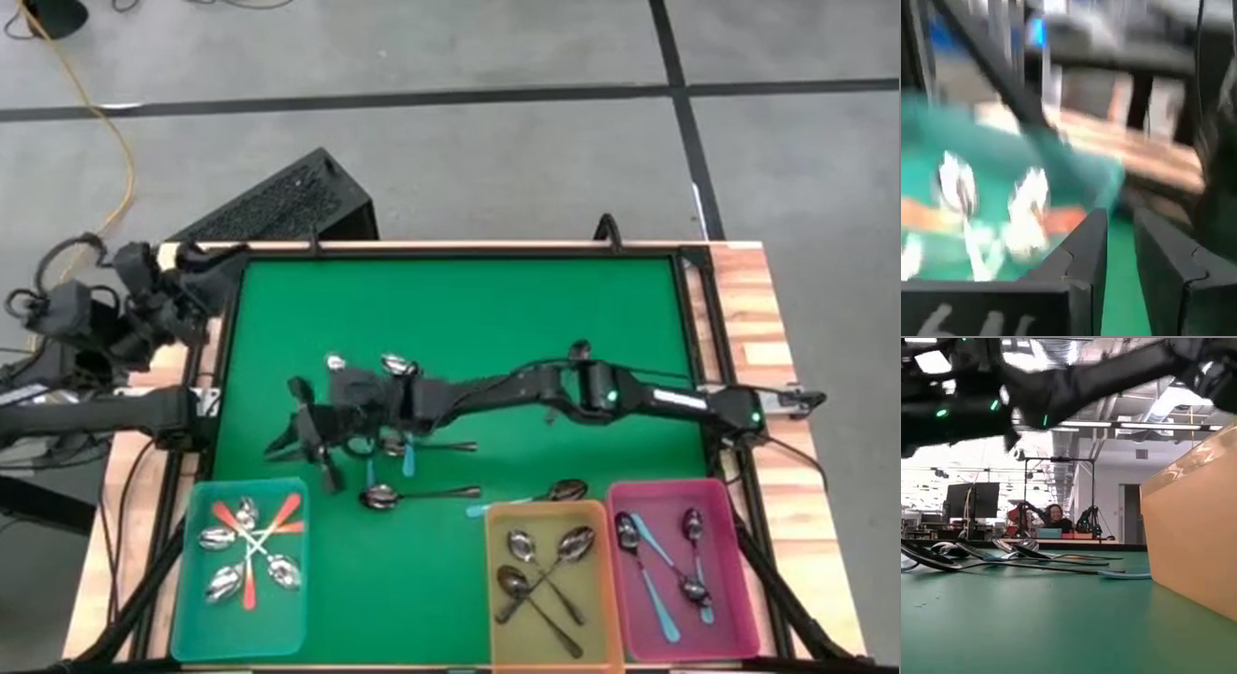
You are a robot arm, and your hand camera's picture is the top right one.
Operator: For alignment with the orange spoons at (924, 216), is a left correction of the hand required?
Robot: yes
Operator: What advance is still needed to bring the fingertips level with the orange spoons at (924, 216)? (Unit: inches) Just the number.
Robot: 5.4
